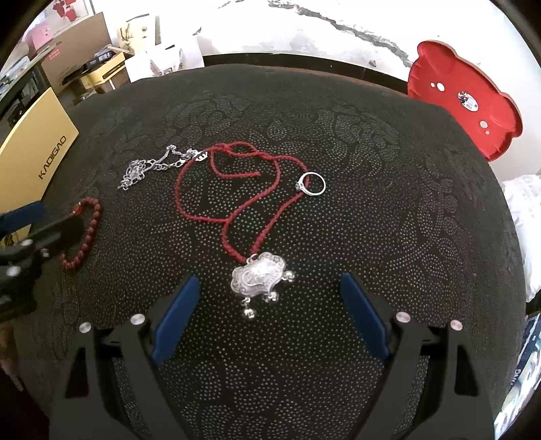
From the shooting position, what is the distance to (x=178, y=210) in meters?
0.139

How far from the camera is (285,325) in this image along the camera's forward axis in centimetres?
10.7

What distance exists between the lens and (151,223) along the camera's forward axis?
0.442 feet

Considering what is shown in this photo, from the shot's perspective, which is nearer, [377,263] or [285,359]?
[285,359]

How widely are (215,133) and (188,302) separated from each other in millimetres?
146

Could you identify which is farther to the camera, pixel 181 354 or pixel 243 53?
pixel 243 53

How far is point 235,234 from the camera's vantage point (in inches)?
5.19

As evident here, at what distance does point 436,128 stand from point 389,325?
28.0cm

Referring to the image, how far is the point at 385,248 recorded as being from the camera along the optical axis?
0.126 m

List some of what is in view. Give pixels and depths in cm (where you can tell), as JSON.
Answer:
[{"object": "dark cloth", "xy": [372, 190], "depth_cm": 14.7}, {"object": "red bear-shaped tray", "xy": [463, 105]}, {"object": "silver ring", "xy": [313, 183]}, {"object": "silver lock pendant", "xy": [259, 278], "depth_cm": 10.8}, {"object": "red cord necklace", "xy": [216, 190]}, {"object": "silver chain", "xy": [149, 168]}]

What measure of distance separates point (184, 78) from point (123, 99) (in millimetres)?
115

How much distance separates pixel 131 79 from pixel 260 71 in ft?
3.547

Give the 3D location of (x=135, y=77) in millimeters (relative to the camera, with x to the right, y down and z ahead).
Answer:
(-753, -794, 739)

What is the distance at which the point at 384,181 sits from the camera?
0.151m

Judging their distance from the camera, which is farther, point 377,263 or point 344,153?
point 344,153

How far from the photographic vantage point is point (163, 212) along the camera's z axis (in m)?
0.139

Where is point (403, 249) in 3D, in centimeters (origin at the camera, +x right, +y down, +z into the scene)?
(9.4, 2.0, 12.6)

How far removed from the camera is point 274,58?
3.514 feet
